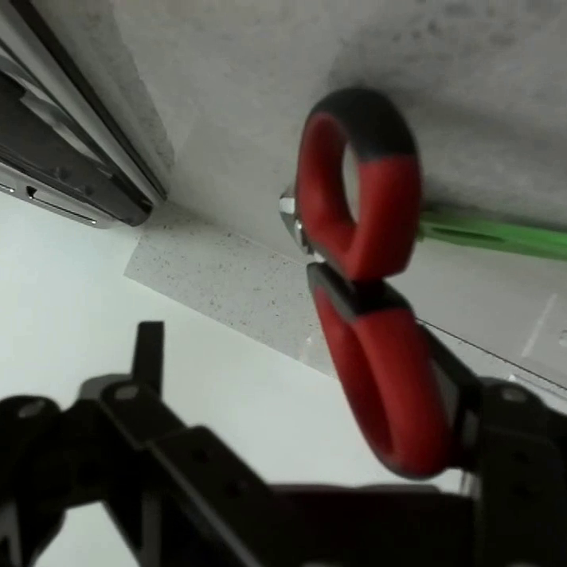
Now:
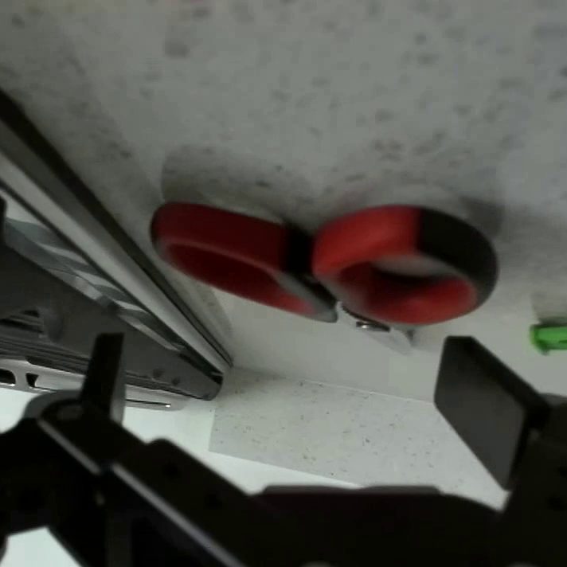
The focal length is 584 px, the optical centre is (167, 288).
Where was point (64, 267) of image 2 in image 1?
out of view
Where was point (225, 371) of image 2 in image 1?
[157, 203]
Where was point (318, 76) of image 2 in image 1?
out of view
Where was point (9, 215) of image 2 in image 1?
out of view
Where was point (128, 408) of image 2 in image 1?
[56, 215]
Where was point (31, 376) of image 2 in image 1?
out of view
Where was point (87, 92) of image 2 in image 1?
out of view
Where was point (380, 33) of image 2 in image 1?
out of view
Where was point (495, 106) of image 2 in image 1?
out of view
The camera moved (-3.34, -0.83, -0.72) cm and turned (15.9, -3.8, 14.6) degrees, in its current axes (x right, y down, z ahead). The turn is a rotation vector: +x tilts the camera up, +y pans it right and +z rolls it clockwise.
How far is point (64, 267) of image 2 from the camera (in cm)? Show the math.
In image 1: out of view, so can't triangulate
Estimated depth ~ 19.2 cm
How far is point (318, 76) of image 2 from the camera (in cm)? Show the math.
In image 1: out of view, so can't triangulate
Estimated depth ~ 9.3 cm
